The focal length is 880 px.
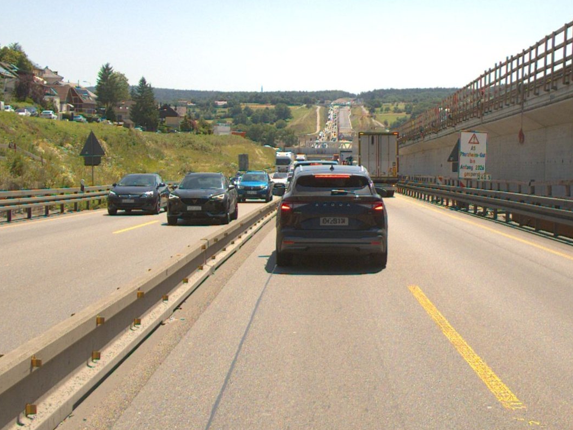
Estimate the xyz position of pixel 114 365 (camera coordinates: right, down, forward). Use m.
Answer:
(-1.30, 1.09, 6.80)

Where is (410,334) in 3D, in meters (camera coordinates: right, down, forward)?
(1.19, 1.09, 8.43)

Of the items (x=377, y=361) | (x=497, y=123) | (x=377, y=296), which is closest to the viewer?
(x=377, y=361)

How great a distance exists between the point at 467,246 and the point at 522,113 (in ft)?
67.6

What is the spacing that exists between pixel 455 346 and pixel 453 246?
10294mm

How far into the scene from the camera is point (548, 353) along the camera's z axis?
749cm

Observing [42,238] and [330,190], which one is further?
[42,238]

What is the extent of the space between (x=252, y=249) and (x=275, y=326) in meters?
8.49

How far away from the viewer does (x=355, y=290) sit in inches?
453

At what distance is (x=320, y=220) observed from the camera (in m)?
13.5

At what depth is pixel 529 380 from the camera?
6620mm

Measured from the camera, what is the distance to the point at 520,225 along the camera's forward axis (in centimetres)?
2525

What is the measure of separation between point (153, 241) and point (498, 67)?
2673cm

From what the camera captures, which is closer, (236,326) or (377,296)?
(236,326)

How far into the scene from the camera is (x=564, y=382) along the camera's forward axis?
6466 mm

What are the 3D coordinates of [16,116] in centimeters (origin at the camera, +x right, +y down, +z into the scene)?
(-2188, -766, 7259)

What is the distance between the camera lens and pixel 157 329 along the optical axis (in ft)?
28.8

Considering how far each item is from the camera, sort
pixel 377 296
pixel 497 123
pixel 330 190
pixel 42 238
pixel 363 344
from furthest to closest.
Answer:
1. pixel 497 123
2. pixel 42 238
3. pixel 330 190
4. pixel 377 296
5. pixel 363 344

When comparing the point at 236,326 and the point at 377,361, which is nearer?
the point at 377,361

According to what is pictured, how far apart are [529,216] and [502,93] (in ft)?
48.2

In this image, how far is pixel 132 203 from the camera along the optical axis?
3317 cm

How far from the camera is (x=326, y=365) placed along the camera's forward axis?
23.3ft

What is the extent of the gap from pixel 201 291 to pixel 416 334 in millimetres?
3801
